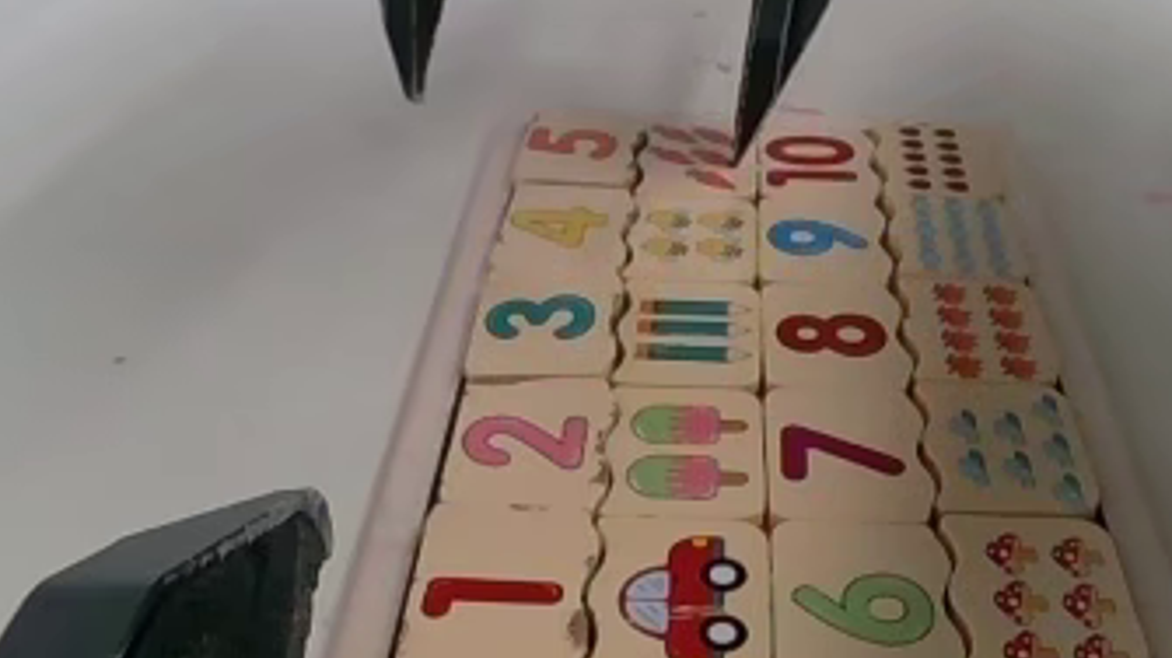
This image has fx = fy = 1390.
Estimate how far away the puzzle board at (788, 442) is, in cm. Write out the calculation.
Actual span ≈ 13.2 cm
Endpoints: (395, 430), (1129, 454)
Span in the image = √((1129 − 395)² + (454 − 430)²) = 734 px
Depth = focal length × actual span ÷ span in the image = 1390 × 13.2 ÷ 734 = 25.0 cm
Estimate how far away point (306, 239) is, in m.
0.308
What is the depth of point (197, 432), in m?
0.254
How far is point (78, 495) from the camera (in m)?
0.239
